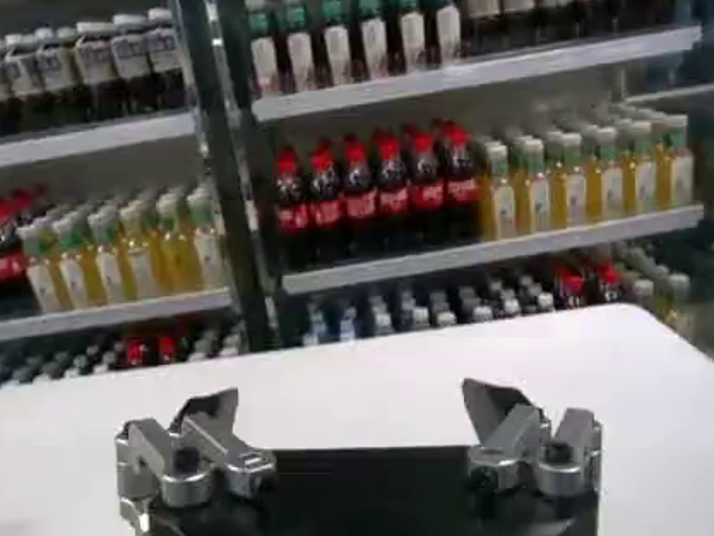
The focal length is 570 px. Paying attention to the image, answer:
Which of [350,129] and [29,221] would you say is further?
[350,129]

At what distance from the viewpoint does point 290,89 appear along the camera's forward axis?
3.793 ft

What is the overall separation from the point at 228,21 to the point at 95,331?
843 mm

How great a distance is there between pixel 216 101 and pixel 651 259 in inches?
40.93

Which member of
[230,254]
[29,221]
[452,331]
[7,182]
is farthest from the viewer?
[7,182]

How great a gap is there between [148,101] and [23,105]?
0.824 feet

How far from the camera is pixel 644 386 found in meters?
0.507

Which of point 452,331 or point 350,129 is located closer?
point 452,331

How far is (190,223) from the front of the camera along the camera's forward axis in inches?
46.98

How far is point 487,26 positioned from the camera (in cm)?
114.0

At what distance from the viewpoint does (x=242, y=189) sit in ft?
3.458

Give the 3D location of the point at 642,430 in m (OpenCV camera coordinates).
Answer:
(0.225, 0.128, 0.449)

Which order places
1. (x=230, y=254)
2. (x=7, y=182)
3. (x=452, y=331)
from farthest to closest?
1. (x=7, y=182)
2. (x=230, y=254)
3. (x=452, y=331)

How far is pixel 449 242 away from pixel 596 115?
47.8 cm

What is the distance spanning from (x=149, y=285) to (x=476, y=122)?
0.875 metres

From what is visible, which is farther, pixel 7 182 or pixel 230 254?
pixel 7 182

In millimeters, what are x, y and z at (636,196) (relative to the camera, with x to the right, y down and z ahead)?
(576, -148, 1187)

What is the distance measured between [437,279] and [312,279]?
372mm

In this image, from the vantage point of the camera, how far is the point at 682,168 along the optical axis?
117.5 cm

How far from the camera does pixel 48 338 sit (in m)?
1.432

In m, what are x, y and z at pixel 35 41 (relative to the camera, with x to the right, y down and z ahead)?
(-0.636, -0.446, 1.102)

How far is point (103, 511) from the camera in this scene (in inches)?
17.30

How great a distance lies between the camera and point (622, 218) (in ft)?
3.937
